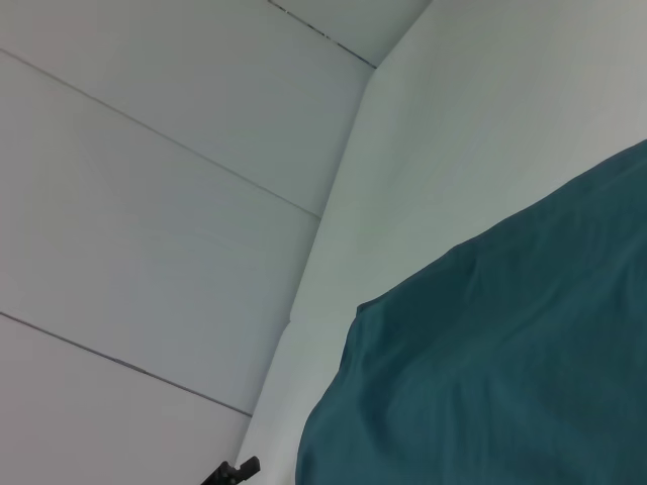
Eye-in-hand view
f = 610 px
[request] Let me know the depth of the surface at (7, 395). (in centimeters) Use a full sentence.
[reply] Measured from the camera, the surface at (7, 395) is 86.8 cm away.
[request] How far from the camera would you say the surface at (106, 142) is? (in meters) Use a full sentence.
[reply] Along the camera's viewing axis, the surface at (106, 142) is 1.037 m out.
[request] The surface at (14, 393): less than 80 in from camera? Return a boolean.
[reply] True
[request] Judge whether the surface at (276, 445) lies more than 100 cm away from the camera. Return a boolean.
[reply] False
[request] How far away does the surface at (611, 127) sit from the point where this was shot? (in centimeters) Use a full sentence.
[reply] The estimated depth of the surface at (611, 127) from the camera is 45.1 cm.
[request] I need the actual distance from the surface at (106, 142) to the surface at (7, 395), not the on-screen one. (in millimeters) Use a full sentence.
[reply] The actual distance between the surface at (106, 142) and the surface at (7, 395) is close to 426 mm.
